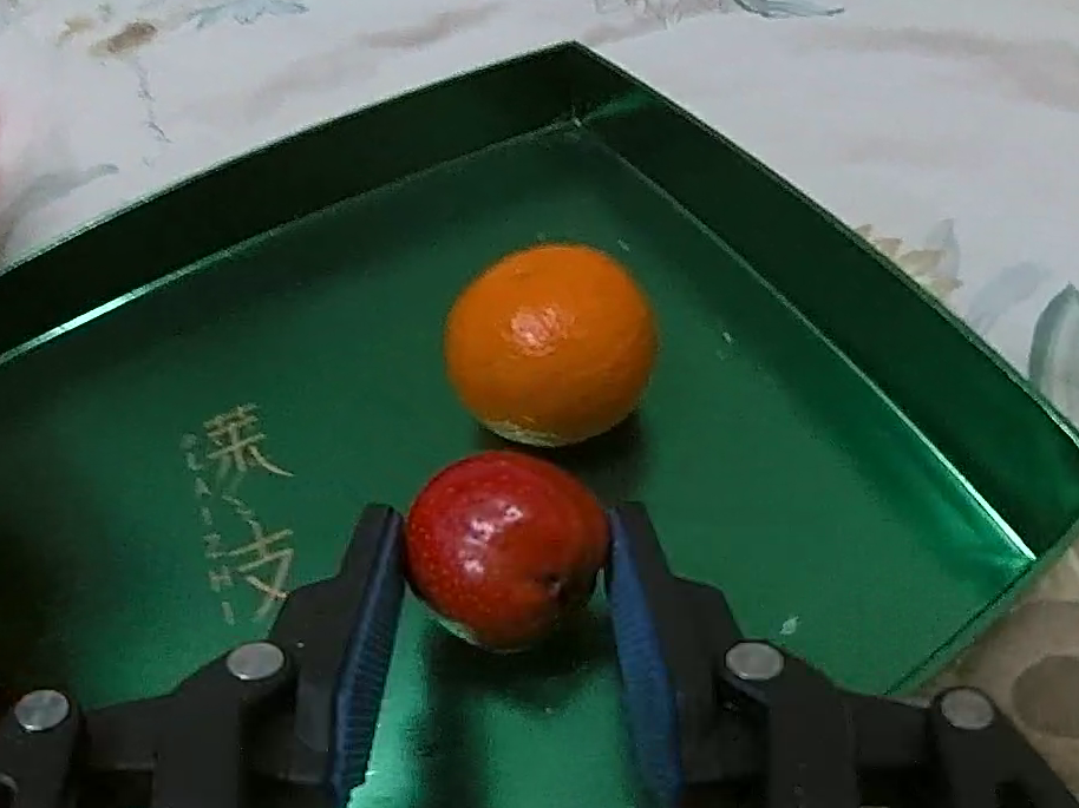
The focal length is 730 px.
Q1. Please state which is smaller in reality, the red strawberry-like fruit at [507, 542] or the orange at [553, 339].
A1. The red strawberry-like fruit

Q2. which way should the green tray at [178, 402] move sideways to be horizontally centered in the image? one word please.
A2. Right

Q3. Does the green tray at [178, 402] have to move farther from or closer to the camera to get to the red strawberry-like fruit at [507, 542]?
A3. Closer

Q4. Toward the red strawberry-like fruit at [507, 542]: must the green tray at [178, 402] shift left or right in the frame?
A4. Right

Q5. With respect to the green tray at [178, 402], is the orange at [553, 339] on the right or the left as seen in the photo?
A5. Right

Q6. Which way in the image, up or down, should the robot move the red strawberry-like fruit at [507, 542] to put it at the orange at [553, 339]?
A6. Up

